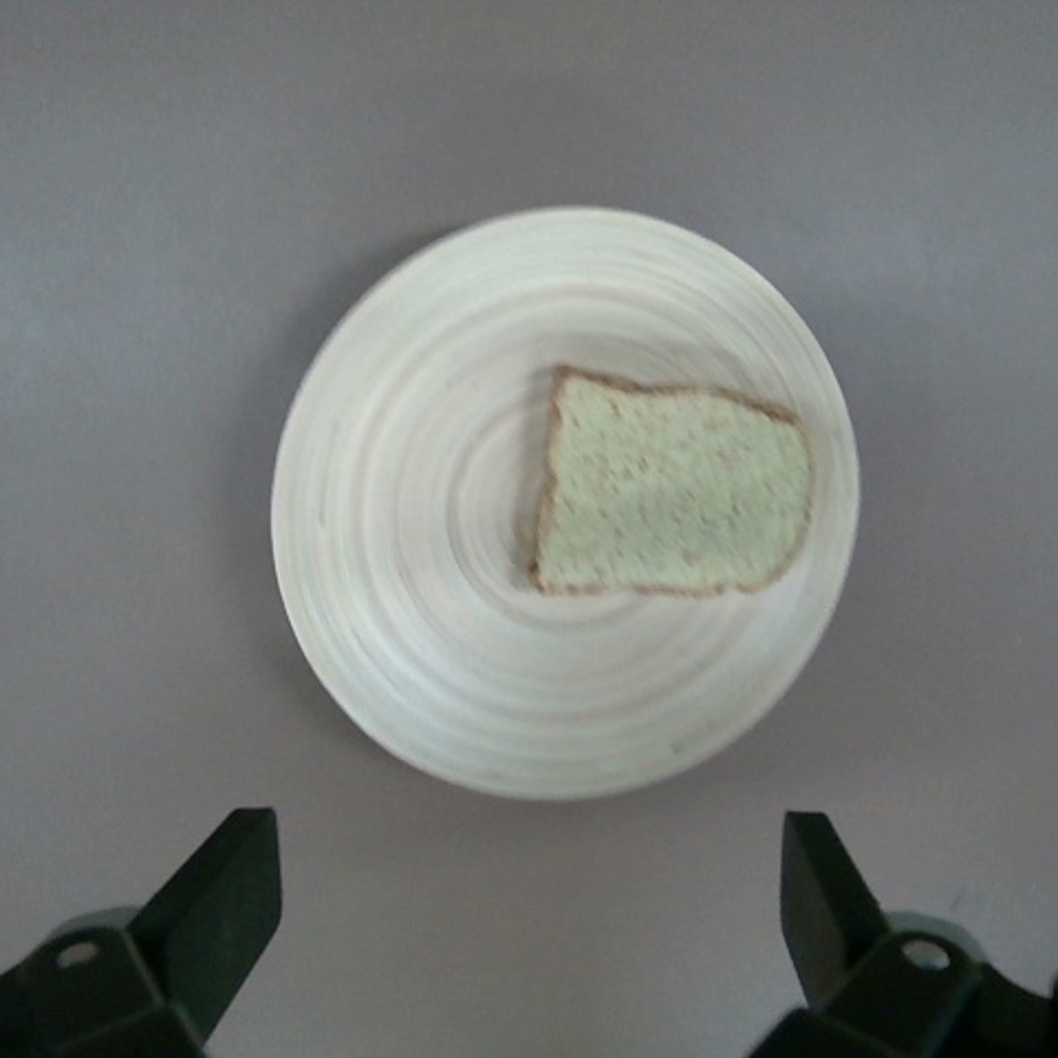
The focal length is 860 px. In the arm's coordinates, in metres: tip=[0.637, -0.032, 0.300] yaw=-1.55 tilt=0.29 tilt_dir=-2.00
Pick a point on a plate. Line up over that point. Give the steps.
Plate: pixel (512, 693)
Spot straight below the gripper: (418, 549)
Error right in the picture ≈ 0.045 m
Error up in the picture ≈ -0.083 m
Picture right, in the arm's axes = (cos(yaw), sin(yaw)) = (cos(-1.55), sin(-1.55)) = (0.021, -1.000)
Picture up, in the arm's axes = (-sin(yaw), cos(yaw)) = (1.000, 0.021)
Move = error right * picture right + error up * picture up = 0.045 * (0.021, -1.000) + (-0.083) * (1.000, 0.021) = (-0.082, -0.047) m
Goal = tip + move = (0.637, -0.032) + (-0.082, -0.047) = (0.555, -0.079) m
Distance to move = sqrt((-0.082)^2 + (-0.047)^2) = 0.095 m
Lined up before moving (within 0.02 m)? 0.095 >= 0.02, so no
